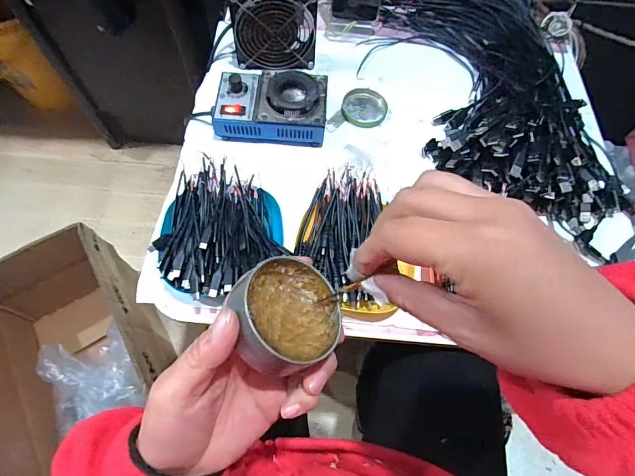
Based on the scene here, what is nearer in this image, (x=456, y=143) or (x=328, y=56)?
(x=456, y=143)

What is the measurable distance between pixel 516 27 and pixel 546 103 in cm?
15.0

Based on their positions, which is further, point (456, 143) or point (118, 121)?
point (118, 121)

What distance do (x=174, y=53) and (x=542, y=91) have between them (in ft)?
2.30

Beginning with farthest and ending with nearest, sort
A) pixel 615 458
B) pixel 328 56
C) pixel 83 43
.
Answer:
pixel 83 43 > pixel 328 56 > pixel 615 458

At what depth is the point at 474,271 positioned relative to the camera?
16.0 centimetres

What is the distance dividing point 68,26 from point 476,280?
0.97 m

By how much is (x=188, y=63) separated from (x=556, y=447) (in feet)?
2.98

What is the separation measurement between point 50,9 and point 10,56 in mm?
454

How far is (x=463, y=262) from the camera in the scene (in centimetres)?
16.2

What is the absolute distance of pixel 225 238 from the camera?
1.439ft

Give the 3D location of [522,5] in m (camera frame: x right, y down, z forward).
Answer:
(0.315, -0.358, 0.603)

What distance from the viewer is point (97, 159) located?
112.3cm

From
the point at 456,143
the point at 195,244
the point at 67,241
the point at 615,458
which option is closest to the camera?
the point at 615,458

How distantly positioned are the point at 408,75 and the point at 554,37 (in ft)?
0.86

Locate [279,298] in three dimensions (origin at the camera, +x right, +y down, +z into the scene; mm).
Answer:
(-23, 37, 241)

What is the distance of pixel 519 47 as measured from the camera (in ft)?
1.93

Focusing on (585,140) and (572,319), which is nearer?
(572,319)

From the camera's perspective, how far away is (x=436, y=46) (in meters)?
0.64

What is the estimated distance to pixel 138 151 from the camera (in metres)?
1.15

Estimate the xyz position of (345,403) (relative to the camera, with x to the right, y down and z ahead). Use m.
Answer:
(0.065, 0.383, 0.903)

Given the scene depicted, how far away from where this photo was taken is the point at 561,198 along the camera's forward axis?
1.614 feet

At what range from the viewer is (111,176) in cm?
109.4
